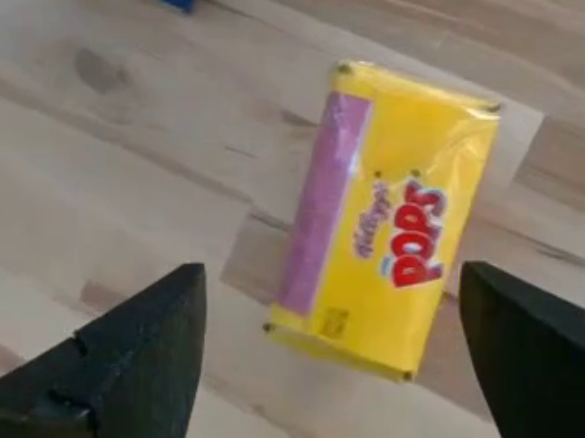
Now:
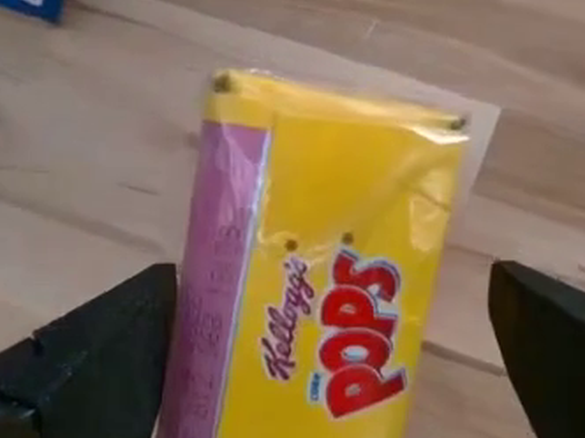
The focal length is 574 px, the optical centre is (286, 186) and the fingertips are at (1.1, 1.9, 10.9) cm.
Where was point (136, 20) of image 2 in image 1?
[251, 15]
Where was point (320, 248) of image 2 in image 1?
[396, 178]
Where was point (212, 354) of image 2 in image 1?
[319, 240]
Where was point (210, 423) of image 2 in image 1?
[314, 283]
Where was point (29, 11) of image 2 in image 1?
[172, 2]
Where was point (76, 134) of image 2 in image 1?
[192, 102]
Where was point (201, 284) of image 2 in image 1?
[317, 194]
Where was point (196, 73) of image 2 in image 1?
[295, 62]
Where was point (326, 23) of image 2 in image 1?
[406, 31]
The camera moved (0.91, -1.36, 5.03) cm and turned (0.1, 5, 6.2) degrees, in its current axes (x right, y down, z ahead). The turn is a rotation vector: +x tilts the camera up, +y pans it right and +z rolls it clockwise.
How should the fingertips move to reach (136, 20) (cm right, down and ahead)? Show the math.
Same point in image 1: (251, 15)
Lens distortion: small
Without the rotation = (251, 15) rotated by (-0.1, -5, -6.2) degrees = (182, 22)
Parallax in x = 182 - 136 = 46 px
Pixels from centre = 182 - 286 = -104 px
Depth = (focal length × move right - pixels from centre × move ahead) / parallax = (574 × 0.91 - (-104) × 5.03) / 46 = (522.34 - (-523.12)) / 46 = 1045.46 / 46 = 22.7 cm
Right of the camera = (x - centre x) × depth / focal length = (136 - 286) × 22.7 / 574 = -5.9 cm
Down from the camera = (y - centre y) × depth / focal length = (20 - 186) × 22.7 / 574 = -6.6 cm
From the fingertips = (right, down, depth) - fingertips = (-5.9, -6.6, 22.7) - (1.1, 1.9, 10.9) = (-7.0, -8.5, 11.8) cm
Would the fingertips close on that exact spot? no
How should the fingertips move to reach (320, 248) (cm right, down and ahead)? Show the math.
Same point in image 1: (396, 178)
Lens distortion: small
Without the rotation = (396, 178) rotated by (-0.1, -5, -6.2) degrees = (343, 170)
Parallax in y = 170 - 248 = -78 px
Pixels from centre = 170 - 186 = -16 px
Depth = (focal length × move down - pixels from centre × move ahead) / parallax = (574 × (-1.36) - (-16) × 5.03) / (-78) = (-780.64 - (-80.48)) / (-78) = -700.16 / (-78) = 9.0 cm
Right of the camera = (x - centre x) × depth / focal length = (320 - 286) × 9.0 / 574 = 0.5 cm
Down from the camera = (y - centre y) × depth / focal length = (248 - 186) × 9.0 / 574 = 1.0 cm
From the fingertips = (right, down, depth) - fingertips = (0.5, 1.0, 9.0) - (1.1, 1.9, 10.9) = (-0.6, -0.9, -1.9) cm
Would the fingertips close on that exact spot? maybe
